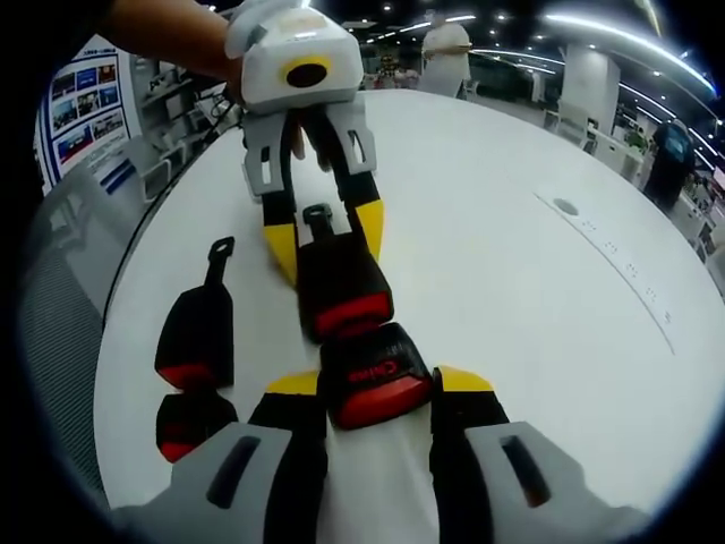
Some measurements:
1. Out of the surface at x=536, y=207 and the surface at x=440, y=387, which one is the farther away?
the surface at x=536, y=207
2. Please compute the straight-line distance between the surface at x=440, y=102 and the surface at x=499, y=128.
approx. 19.1 inches
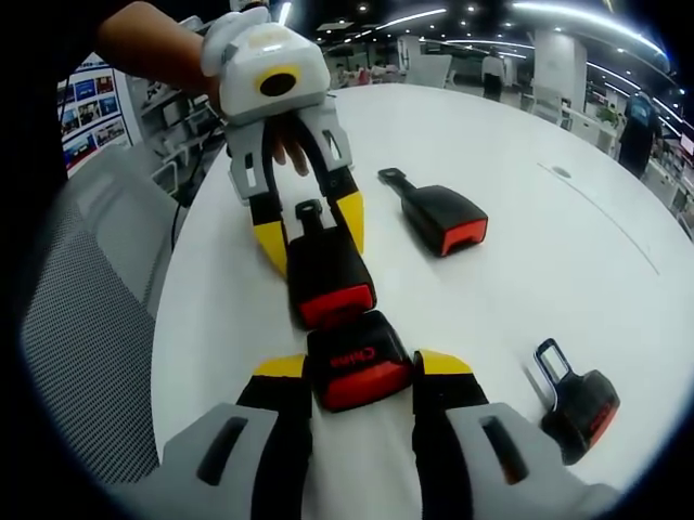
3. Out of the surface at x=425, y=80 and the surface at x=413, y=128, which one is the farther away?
the surface at x=425, y=80
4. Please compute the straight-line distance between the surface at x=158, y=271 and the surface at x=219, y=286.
approx. 6.2 inches
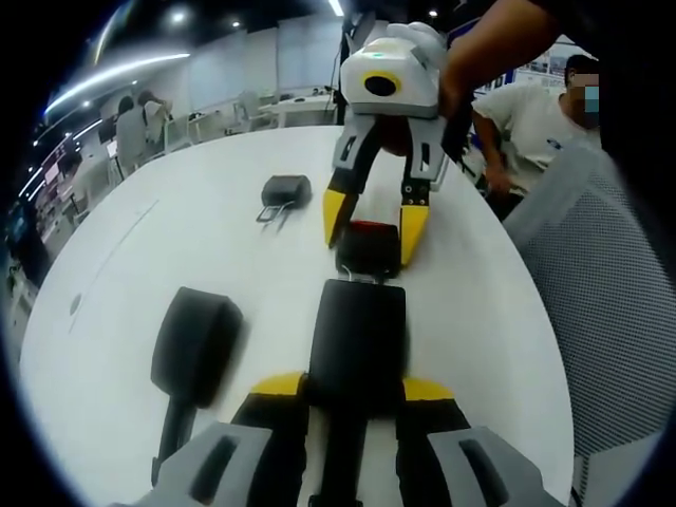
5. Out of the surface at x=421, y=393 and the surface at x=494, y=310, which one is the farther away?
the surface at x=494, y=310
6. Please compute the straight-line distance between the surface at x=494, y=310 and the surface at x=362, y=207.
approx. 7.0 inches
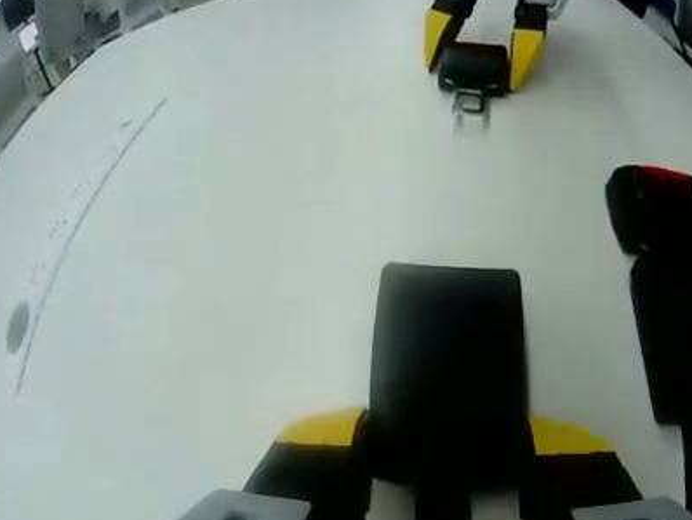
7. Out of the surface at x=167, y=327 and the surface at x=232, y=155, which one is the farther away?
the surface at x=232, y=155
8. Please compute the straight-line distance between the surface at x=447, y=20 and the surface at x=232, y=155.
approx. 7.4 inches
